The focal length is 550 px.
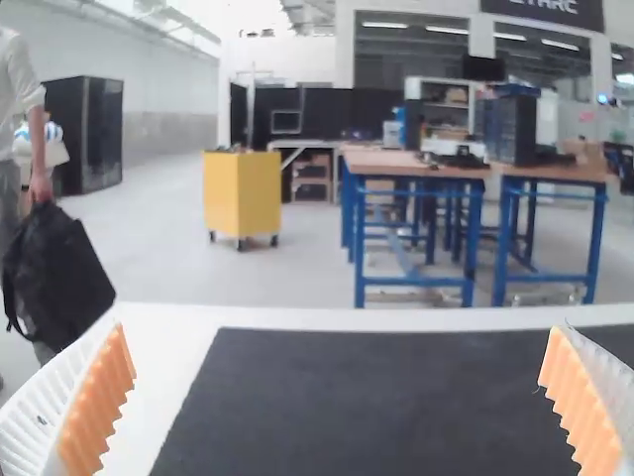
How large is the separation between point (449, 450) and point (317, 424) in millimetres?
172

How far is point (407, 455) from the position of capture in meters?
0.597

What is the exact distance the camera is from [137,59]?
741.1cm

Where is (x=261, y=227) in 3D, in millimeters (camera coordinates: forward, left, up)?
(4810, 713, 179)

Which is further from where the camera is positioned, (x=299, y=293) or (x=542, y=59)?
(x=542, y=59)

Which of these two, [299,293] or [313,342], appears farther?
[299,293]

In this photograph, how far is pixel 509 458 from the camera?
579 millimetres

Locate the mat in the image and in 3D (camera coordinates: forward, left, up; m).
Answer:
(367, 397), at (0.746, -0.036, -0.210)

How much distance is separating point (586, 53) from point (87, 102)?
275.16 inches

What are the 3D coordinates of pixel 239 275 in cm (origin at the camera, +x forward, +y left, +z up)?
(404.1, 76.6, -20.4)

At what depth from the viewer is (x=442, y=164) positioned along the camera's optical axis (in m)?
3.146

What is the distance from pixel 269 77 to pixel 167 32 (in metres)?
1.938

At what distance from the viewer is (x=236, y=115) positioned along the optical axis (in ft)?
22.872

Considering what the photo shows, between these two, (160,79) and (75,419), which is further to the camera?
(160,79)

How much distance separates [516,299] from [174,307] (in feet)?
8.850

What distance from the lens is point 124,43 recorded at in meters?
7.174

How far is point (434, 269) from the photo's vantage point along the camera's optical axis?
403.2cm

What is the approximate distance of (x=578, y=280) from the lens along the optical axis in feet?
10.431
